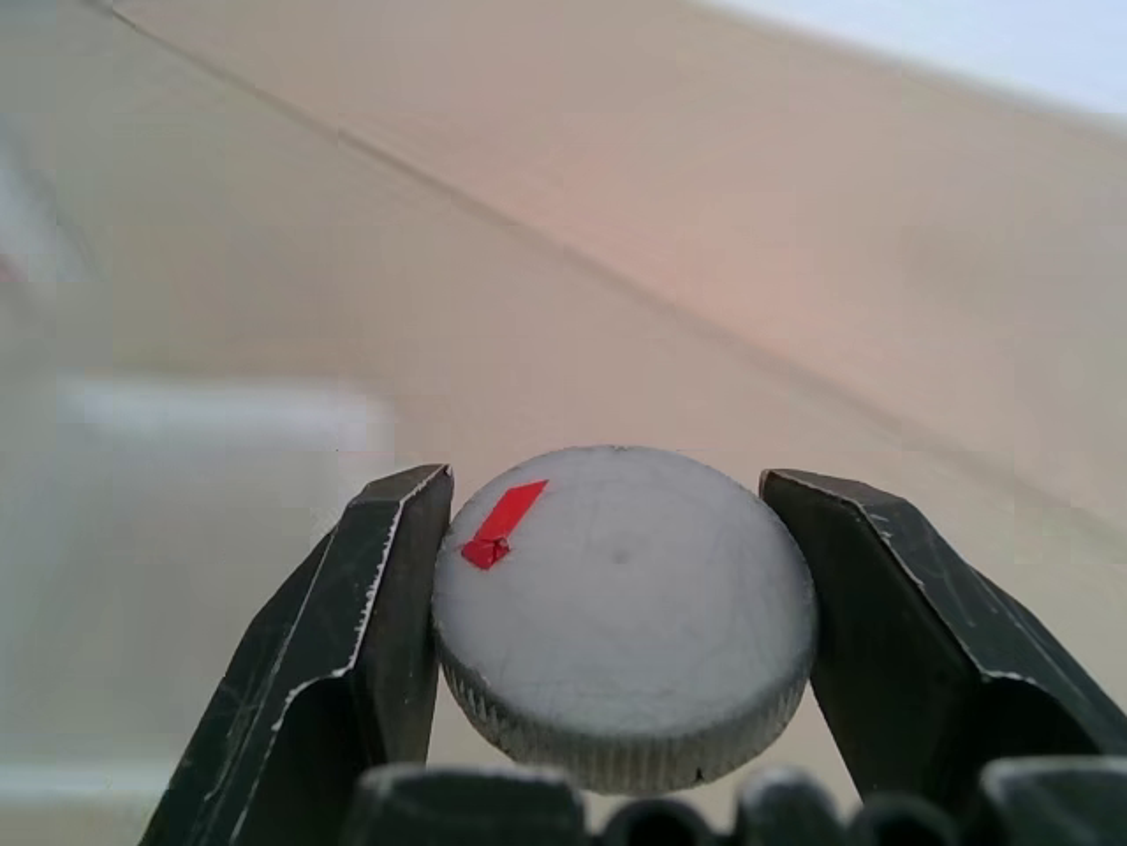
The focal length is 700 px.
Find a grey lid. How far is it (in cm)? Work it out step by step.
Position in the image: (631, 651)
Edge pixels: (435, 619), (814, 619)
Size in pixels = 814 − 435 = 379 px
Actual size ≈ 4.3 cm
Depth = focal length × actual size / size in pixels = 700 × 4.3 / 379 = 7.9 cm
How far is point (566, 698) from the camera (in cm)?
6.9
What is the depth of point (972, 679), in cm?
5.8
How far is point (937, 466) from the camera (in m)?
0.26
